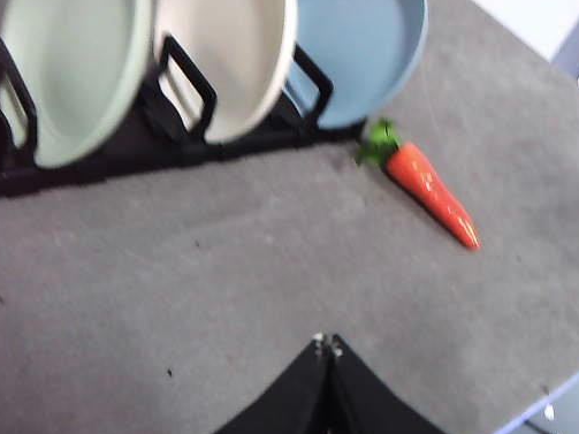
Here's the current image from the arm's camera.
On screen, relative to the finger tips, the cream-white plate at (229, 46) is higher.
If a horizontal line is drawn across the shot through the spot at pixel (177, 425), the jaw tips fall above it.
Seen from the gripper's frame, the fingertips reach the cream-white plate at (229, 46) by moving 0.093 m to the left, 0.075 m up and 0.420 m forward.
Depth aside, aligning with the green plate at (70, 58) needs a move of 0.211 m to the left and 0.065 m up.
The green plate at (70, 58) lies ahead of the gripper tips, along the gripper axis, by 0.351 m.
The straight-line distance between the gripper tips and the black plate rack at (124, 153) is 0.393 m.
